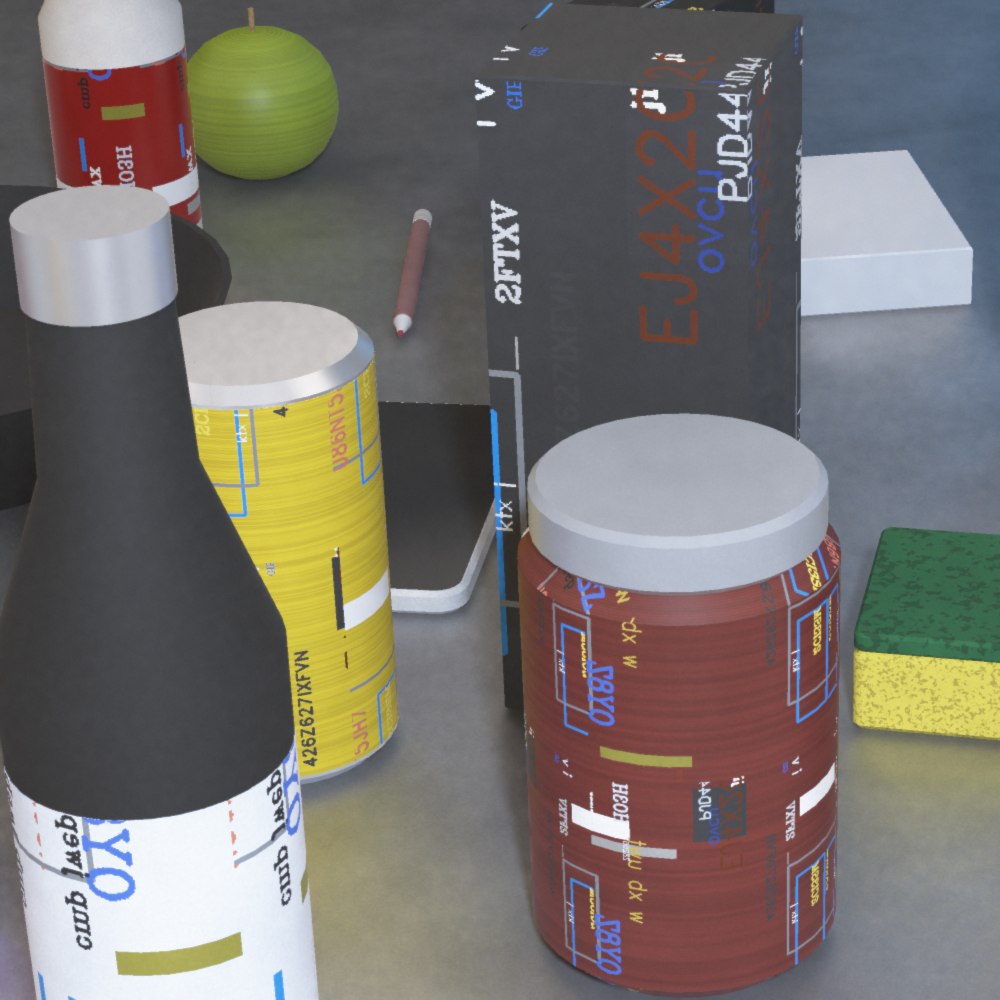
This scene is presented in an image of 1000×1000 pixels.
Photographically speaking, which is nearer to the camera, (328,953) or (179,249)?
(328,953)

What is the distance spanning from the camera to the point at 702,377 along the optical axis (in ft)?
2.43

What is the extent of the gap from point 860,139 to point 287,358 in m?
0.57

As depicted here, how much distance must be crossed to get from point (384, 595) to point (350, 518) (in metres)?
0.03

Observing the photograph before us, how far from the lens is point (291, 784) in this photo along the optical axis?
0.57 metres

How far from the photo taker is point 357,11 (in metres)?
1.46

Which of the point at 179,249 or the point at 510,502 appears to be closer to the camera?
the point at 510,502

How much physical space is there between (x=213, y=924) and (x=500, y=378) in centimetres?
23.8

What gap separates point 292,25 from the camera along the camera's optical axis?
1443mm

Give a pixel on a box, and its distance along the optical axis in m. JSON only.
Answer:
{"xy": [877, 237], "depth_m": 1.069}

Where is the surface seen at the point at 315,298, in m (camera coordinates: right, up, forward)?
(-0.073, 0.080, 1.100)

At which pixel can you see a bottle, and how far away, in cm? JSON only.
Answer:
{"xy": [140, 650], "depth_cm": 53.6}

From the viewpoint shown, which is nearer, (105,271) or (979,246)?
(105,271)

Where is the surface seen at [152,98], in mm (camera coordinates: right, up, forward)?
(-137, 159, 1099)

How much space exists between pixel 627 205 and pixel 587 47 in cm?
4.7

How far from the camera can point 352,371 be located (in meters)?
0.73

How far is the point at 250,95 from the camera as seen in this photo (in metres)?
1.19

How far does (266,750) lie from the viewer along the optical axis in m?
0.56

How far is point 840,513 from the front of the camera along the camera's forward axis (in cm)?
91.1
